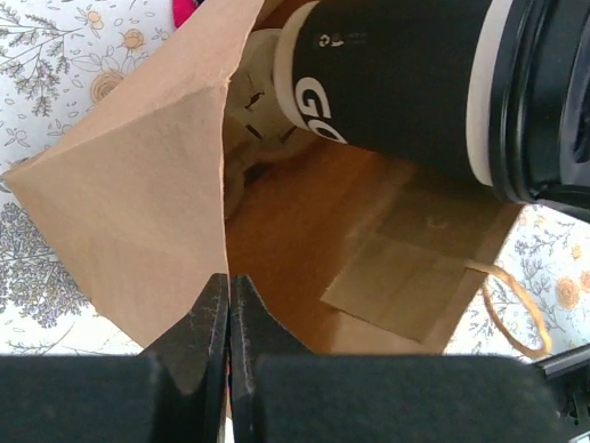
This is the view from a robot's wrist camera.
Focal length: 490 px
### Please tell me the depth of the spot at (88,1) as seen from the camera. Tell me briefly.
Looks like 41.2 centimetres.

### Please tell me the depth of the spot at (145,238) as seen from the camera. Tell me briefly.
Looks like 19.2 centimetres.

### Please tell me the depth of the spot at (170,363) as seen from the camera. Tell me briefly.
Looks like 7.8 centimetres.

### Please tell me the depth of the spot at (255,309) as seen from the camera. Tell me briefly.
Looks like 10.9 centimetres.

### Please tell me the depth of the spot at (146,242) as seen from the camera. Tell me briefly.
Looks like 19.4 centimetres.

### Please tell me the depth of the spot at (587,441) as seen from the camera. Tell me briefly.
Looks like 60.9 centimetres.

### I'd like the distance from the camera to the spot at (575,434). Tell me briefly.
The depth is 59.3 centimetres.

